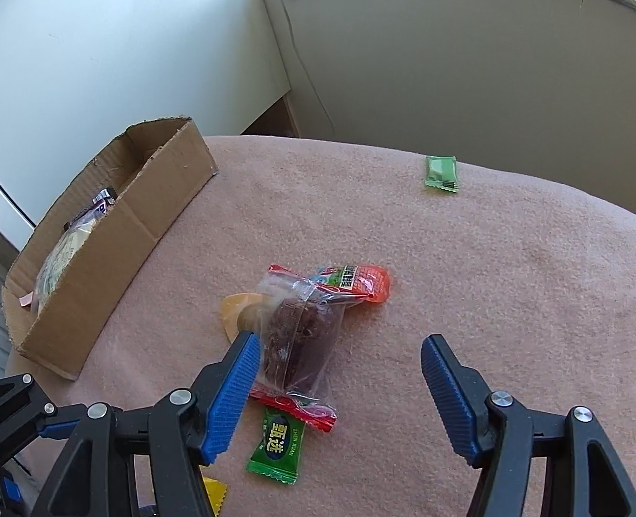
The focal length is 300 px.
<question>depth of the spot at <179, 317>
Tell me briefly.</question>
<answer>Roughly 0.193 m from the viewpoint.</answer>
<question>What distance separates the spot at <185, 30> from the spot at <352, 445>? Tell me briefly.</question>
<answer>Estimated: 0.607 m.</answer>
<question>Distance from camera to the spot at <242, 25> minus distance to the spot at <185, 30>: what is it? Tell me briefly.</question>
<answer>Something like 0.097 m.</answer>
<question>which one closer to camera, the spot at <381, 343> or the spot at <352, 445>? Answer in a sentence.</question>
<answer>The spot at <352, 445> is in front.</answer>
